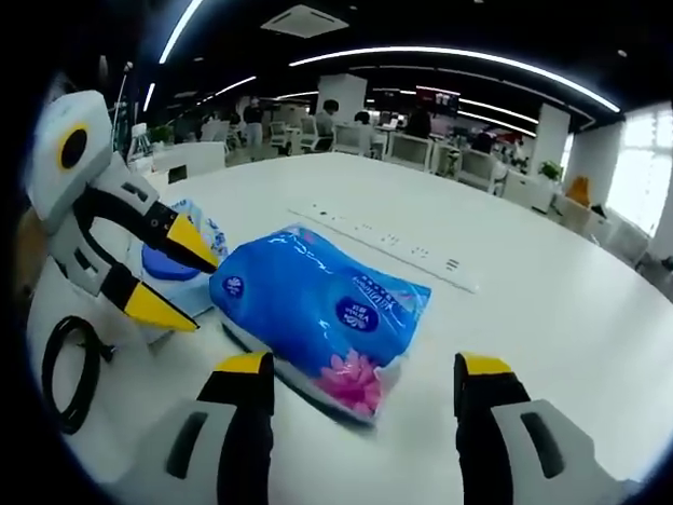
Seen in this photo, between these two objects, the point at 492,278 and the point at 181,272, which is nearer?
the point at 181,272

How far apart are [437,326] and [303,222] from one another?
0.752 ft

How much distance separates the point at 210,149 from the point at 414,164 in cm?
202.3

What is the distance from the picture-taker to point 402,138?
7.279 feet

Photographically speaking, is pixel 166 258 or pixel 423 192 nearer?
pixel 166 258

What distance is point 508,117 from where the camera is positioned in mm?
3010

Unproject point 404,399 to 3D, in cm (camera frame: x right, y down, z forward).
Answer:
(4.0, 9.2, 11.6)

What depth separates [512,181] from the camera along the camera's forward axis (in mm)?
2044

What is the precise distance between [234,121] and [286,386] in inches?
193.15

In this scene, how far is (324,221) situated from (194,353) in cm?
24.5

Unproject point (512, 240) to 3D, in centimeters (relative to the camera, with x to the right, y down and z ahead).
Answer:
(31.9, -2.3, 32.6)

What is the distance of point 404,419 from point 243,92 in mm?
5605

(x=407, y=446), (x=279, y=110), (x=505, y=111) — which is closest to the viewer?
(x=407, y=446)

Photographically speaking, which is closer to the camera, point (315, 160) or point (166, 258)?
point (166, 258)

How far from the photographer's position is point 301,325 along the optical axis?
11.3 centimetres

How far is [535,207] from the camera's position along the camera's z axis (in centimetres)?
200.5

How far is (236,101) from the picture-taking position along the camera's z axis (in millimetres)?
3884

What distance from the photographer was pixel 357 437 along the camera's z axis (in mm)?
96

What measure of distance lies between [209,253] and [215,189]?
410 mm

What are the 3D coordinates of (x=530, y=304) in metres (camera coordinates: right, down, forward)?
(0.214, 0.059, 0.182)

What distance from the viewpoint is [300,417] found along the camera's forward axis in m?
0.106

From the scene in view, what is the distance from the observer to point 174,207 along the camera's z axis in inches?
10.32

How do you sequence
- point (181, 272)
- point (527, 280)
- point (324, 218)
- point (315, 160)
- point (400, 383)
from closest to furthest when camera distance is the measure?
point (400, 383)
point (181, 272)
point (527, 280)
point (324, 218)
point (315, 160)
